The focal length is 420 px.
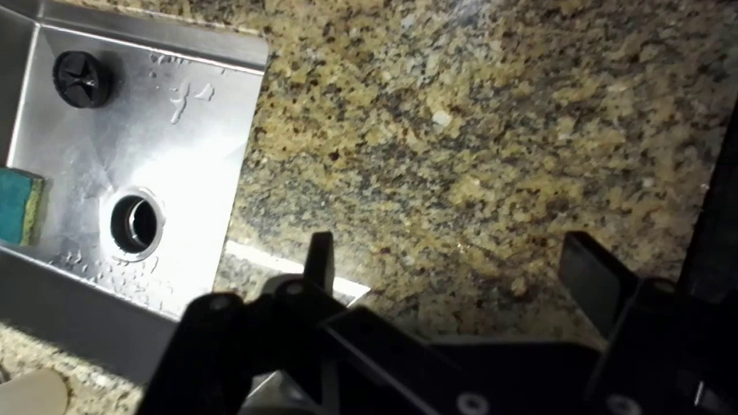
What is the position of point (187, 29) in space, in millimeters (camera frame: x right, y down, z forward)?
(-205, -200, 473)

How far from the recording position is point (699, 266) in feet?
1.080

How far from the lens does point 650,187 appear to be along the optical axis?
1.113 ft

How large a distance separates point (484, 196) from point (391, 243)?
93 mm

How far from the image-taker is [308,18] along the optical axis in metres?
0.409

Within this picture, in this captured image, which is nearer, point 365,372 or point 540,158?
point 365,372

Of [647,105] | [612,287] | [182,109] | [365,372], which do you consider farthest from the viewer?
[182,109]

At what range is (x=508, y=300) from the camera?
1.200 feet

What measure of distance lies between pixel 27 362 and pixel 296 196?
0.397 metres

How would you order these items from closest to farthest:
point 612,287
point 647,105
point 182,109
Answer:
point 612,287 → point 647,105 → point 182,109

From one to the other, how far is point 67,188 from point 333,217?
1.746ft

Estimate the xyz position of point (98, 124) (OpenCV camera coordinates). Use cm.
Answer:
(-42.6, -13.1, 66.2)

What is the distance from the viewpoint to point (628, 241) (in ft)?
1.126

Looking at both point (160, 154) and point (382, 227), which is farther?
point (160, 154)

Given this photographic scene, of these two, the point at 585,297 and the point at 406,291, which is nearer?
the point at 585,297

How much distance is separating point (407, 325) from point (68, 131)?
2.082 ft

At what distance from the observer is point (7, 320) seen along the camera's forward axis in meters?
0.523

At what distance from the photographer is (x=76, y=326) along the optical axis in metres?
0.552

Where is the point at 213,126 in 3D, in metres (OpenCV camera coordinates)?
(-0.228, -0.118, 0.610)

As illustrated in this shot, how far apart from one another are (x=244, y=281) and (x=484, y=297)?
0.771ft

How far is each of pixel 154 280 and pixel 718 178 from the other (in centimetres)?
68.9

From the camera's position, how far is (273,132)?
0.419 m

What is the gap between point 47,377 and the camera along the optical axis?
0.477m
